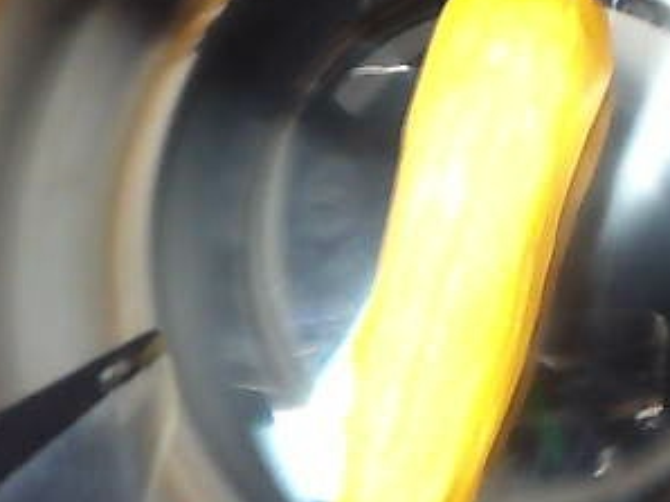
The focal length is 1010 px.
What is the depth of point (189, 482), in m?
0.233
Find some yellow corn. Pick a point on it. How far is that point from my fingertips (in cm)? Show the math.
Where the fingertips would meet: pixel (471, 357), depth: about 13.4 cm
Yellow corn: pixel (466, 266), depth: about 19.8 cm
Forward = object depth - fingertip depth = 19.8 - 13.4 = 6.4 cm
Right of the fingertips: about -0.1 cm
Down from the fingertips: about -0.5 cm
Total distance = sqrt(forward^2 + right^2 + down^2) = sqrt(6.4^2 + (-0.1)^2 + (-0.5)^2) = 6.4 cm
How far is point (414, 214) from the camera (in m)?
0.204
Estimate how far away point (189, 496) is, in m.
0.231
